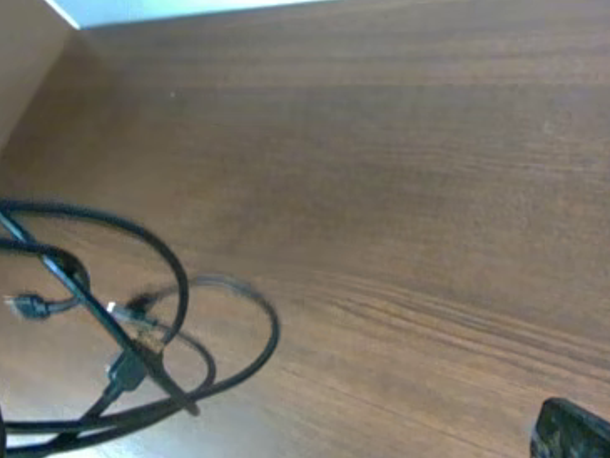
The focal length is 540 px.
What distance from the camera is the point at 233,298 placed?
0.584 metres

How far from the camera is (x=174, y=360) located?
580 millimetres

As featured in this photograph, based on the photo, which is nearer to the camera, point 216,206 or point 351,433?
point 351,433

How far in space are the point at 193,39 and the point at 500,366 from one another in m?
0.664

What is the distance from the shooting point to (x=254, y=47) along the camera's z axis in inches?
30.10

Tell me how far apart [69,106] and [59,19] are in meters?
0.212

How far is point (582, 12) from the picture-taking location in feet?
1.823

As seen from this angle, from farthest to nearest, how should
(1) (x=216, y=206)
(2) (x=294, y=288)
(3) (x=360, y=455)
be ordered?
(1) (x=216, y=206), (2) (x=294, y=288), (3) (x=360, y=455)

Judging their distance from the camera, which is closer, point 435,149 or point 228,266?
point 435,149

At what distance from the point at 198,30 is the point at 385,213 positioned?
1.612ft

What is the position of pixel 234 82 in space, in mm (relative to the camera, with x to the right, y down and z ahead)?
(-98, -204, 748)

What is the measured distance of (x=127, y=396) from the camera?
0.583m

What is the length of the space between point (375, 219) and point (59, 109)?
0.666m

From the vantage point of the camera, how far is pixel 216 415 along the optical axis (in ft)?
1.733

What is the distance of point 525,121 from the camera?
0.528 metres

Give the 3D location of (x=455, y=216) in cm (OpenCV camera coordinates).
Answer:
(13.9, -1.2, 51.4)

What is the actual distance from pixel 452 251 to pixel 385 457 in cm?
18.6

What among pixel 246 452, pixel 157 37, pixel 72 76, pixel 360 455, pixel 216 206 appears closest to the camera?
pixel 360 455

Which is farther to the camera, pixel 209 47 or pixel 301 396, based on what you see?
pixel 209 47

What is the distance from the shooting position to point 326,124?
63.7 cm

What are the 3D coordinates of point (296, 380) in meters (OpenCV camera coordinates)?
(-0.008, 0.141, 0.510)

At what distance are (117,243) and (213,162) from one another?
0.545 feet

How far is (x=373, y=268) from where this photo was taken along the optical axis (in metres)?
0.527
